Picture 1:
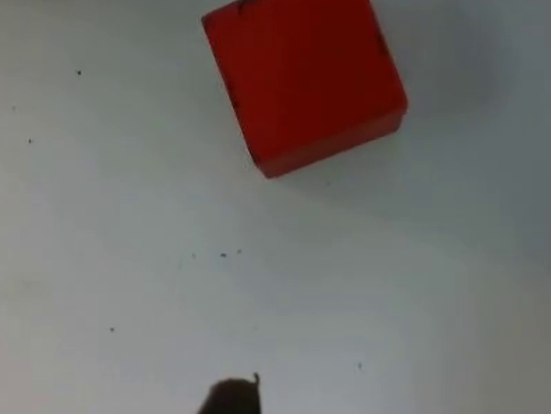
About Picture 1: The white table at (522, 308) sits 28.6 cm from the camera.
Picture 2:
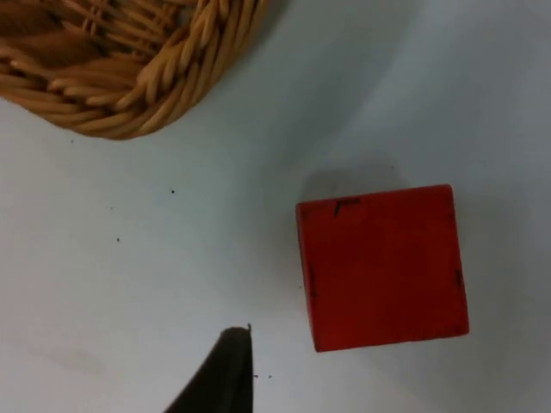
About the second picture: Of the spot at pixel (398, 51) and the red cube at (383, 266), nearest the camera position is the red cube at (383, 266).
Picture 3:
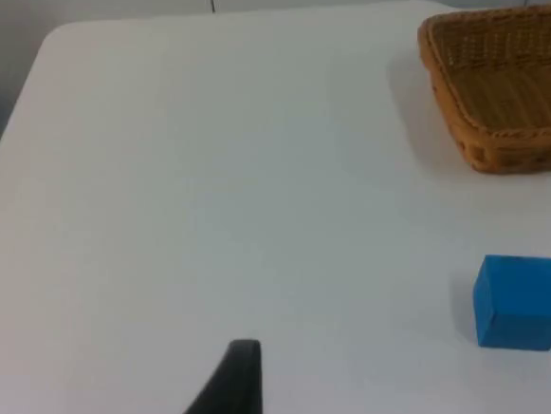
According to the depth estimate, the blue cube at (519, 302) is 39.5 cm from the camera.
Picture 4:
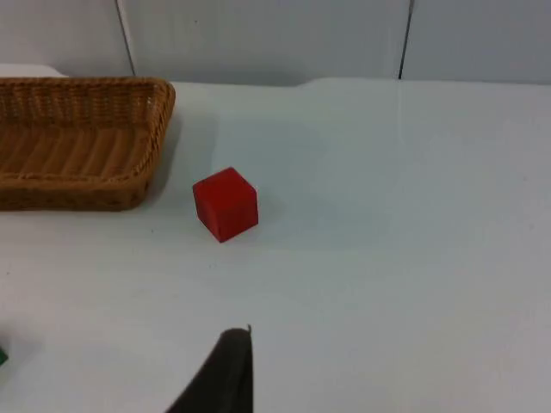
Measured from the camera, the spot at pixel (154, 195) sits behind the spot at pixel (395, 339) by 14.0 cm.
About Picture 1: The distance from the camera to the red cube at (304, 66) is 24.9 cm.
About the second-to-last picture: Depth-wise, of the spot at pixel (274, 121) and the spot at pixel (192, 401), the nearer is the spot at pixel (192, 401).
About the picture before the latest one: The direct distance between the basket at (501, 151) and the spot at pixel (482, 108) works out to 11.2 cm.
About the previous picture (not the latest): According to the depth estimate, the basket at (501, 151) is 48.3 cm from the camera.
